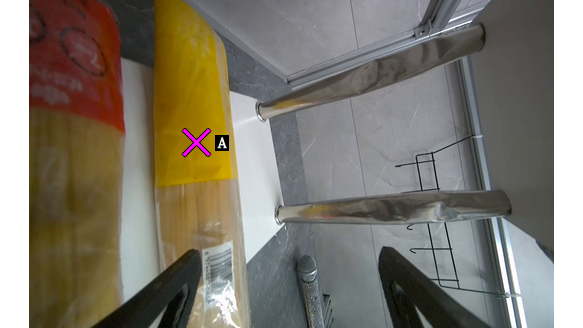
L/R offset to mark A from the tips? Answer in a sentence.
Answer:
Measured sideways from the fingers, the position of mark A is 3 inches left.
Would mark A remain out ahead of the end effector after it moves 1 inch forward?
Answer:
yes
